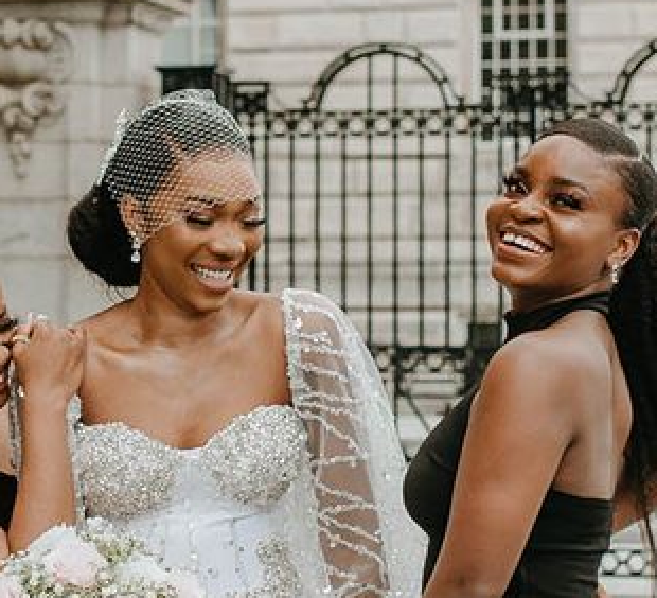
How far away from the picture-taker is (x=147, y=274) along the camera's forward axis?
13.7 ft

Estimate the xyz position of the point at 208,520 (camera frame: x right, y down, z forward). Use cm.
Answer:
(-23, 42, 413)

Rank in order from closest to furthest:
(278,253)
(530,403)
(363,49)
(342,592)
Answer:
(530,403) → (342,592) → (363,49) → (278,253)

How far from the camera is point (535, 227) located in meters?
3.84

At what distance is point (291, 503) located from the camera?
170 inches

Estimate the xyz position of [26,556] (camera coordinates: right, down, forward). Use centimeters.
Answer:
(-51, 43, 367)

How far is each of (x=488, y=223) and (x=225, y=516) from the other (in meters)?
0.75

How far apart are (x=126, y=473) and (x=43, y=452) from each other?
0.68ft

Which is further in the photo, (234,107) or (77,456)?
(234,107)

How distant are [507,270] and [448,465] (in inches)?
14.0

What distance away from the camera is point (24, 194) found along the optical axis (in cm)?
1330

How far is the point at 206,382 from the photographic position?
4.18 metres

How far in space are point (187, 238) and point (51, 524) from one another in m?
0.62

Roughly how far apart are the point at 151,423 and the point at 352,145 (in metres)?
25.5

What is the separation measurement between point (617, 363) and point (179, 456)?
0.83 metres

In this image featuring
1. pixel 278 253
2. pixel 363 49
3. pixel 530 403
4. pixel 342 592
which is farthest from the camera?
pixel 278 253

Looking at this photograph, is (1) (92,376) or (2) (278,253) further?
(2) (278,253)

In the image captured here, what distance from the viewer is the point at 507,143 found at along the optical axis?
28680 millimetres

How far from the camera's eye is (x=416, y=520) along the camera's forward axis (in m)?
3.94

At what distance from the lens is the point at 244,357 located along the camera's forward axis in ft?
13.8

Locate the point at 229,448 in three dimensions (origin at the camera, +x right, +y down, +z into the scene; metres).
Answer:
(-0.19, 0.28, 4.11)

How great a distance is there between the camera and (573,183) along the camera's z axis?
12.6ft

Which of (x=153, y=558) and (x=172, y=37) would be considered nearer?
(x=153, y=558)
